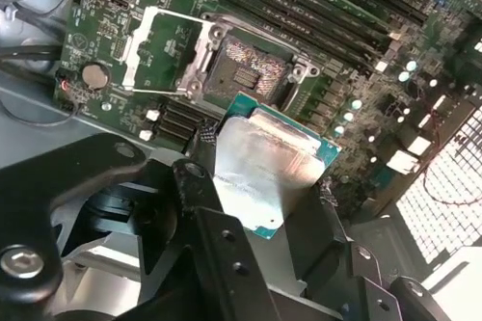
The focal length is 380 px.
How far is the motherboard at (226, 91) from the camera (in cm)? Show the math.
True size ≈ 32.4 cm
Endpoints: (56, 91), (447, 91)
Size in the image = 447 − 56 = 391 px
Distance from the camera = focal length × true size ÷ size in the image = 380 × 32.4 ÷ 391 = 31.5 cm
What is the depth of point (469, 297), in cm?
48.2
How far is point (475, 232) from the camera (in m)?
0.249
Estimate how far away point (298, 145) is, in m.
0.144
